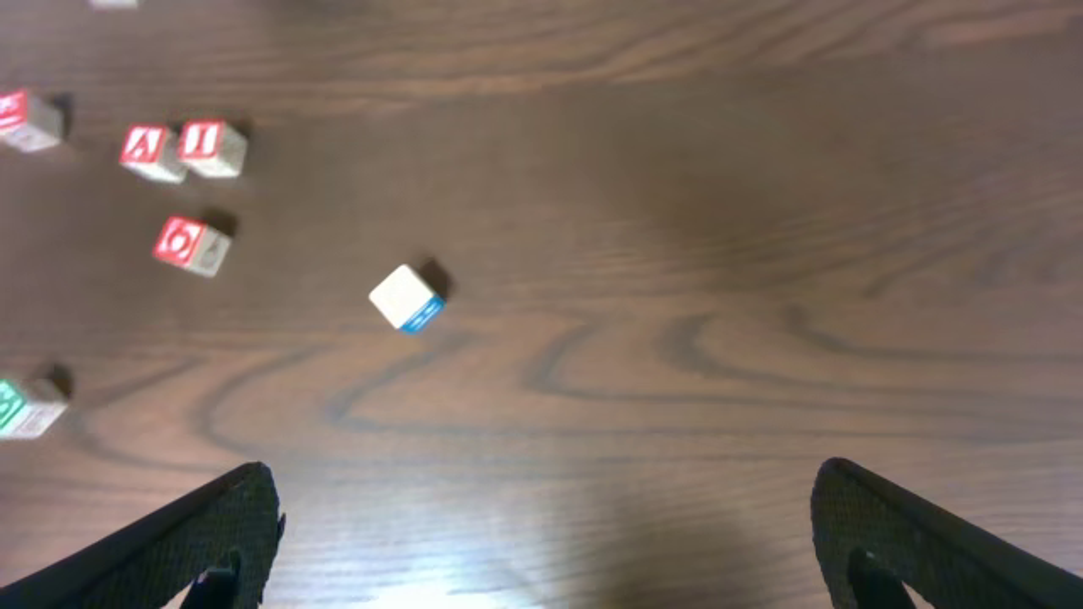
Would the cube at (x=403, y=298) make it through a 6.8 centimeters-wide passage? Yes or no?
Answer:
Yes
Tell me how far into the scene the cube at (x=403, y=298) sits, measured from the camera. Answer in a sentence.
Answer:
Looking through the camera, the cube at (x=403, y=298) is about 13.8 inches away.
